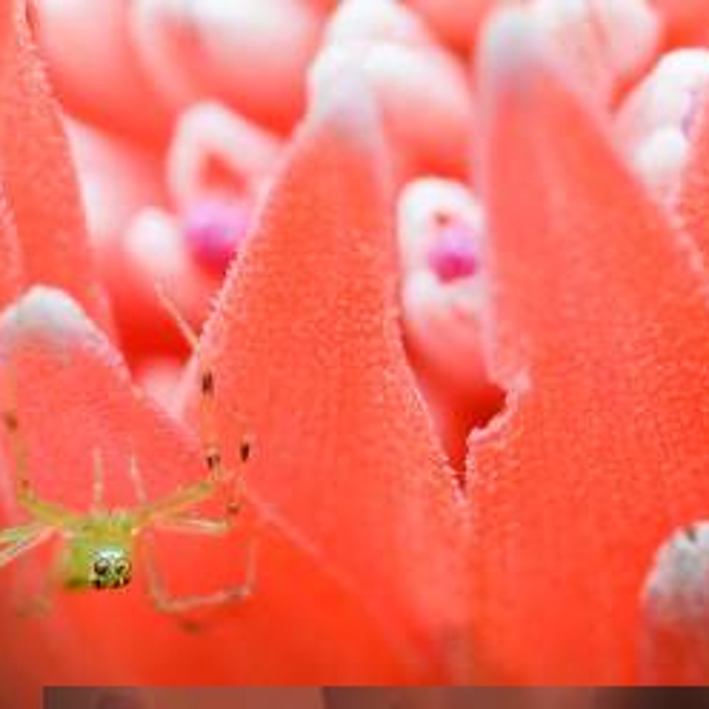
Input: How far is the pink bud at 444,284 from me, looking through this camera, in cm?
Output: 13.7 centimeters
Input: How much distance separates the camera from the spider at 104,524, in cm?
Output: 14.4 centimeters
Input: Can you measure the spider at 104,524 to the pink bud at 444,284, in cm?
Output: 1.7 centimeters
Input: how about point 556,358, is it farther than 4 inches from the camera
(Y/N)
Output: Y
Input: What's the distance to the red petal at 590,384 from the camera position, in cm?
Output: 13.4 centimeters
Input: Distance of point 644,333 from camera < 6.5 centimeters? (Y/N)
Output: N
